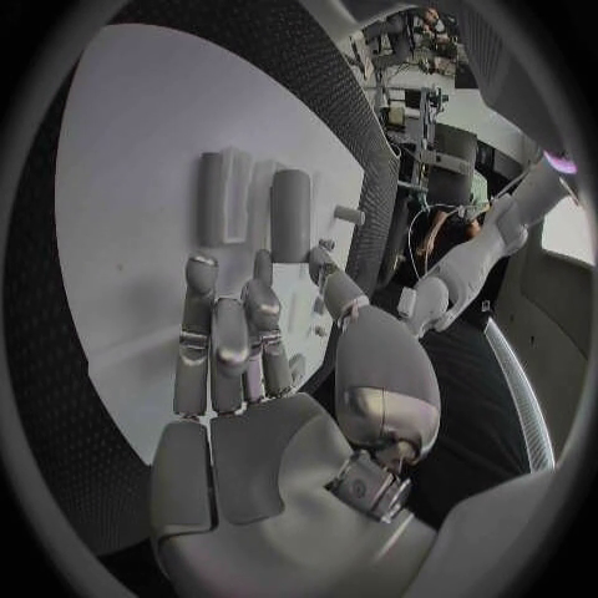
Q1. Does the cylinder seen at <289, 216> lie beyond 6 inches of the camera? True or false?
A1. False.

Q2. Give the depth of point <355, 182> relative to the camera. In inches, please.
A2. 10.2

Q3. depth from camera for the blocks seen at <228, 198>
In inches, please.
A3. 4.2

